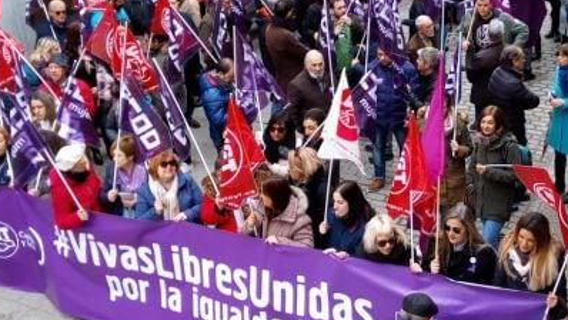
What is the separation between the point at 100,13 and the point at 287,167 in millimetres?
5276

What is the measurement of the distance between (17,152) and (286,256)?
117 inches

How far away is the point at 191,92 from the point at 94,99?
191 cm

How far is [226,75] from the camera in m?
9.25

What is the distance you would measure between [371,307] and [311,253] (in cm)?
59

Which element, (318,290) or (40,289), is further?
(40,289)

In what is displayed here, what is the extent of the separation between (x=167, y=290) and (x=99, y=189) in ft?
3.82

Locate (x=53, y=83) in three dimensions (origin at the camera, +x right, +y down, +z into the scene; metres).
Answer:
(-2.62, -0.88, 9.64)

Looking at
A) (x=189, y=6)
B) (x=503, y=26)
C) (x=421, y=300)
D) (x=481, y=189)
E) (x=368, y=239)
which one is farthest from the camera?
(x=189, y=6)

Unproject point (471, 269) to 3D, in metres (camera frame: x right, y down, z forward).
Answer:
(1.30, 0.76, 5.72)

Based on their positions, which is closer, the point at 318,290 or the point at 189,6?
the point at 318,290

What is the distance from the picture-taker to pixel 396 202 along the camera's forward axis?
629cm

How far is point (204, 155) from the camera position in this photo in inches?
424

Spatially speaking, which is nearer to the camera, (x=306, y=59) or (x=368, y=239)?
(x=368, y=239)

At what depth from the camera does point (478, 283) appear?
567cm

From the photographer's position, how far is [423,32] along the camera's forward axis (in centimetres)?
956

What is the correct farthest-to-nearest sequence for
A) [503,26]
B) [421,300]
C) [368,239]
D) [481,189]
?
[503,26] → [481,189] → [368,239] → [421,300]

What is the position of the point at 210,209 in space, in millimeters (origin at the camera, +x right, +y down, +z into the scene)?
(-609, 408, 7026)

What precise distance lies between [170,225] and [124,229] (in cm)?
50

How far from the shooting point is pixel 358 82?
9235mm

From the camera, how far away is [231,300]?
6559mm

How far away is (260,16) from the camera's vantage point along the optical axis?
41.6 ft

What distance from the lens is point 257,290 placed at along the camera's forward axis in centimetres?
638
